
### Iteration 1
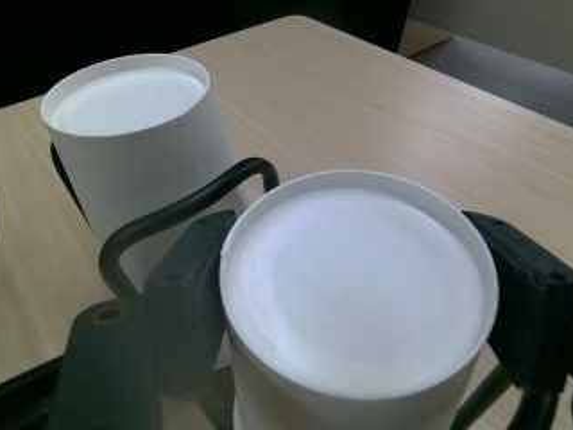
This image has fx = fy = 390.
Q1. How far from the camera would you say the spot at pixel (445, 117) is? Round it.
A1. Approximately 15 inches.

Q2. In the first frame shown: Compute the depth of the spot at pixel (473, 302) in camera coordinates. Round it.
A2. The camera is 3 inches from the spot at pixel (473, 302).


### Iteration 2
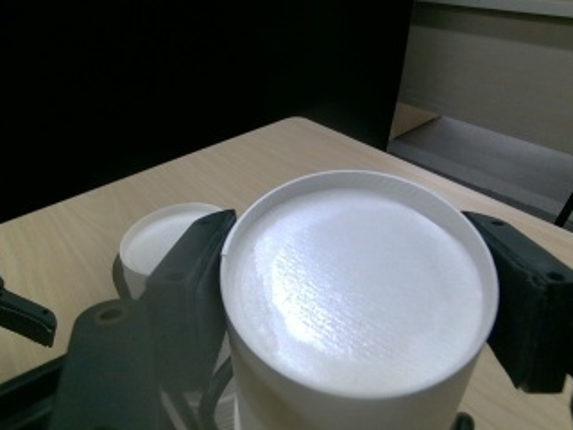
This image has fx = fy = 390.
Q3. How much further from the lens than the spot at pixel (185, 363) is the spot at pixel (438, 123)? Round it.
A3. Around 82 inches, I think.

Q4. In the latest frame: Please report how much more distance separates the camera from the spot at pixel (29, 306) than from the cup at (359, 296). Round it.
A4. Something like 6 inches.

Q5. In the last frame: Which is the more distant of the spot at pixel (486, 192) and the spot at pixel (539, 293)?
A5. I think the spot at pixel (486, 192).

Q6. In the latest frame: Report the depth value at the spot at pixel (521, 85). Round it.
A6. It's roughly 56 inches from the lens.

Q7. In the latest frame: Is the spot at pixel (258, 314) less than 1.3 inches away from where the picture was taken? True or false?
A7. False.

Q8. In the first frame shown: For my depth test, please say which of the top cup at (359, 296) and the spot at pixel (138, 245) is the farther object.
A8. Farther: the spot at pixel (138, 245)

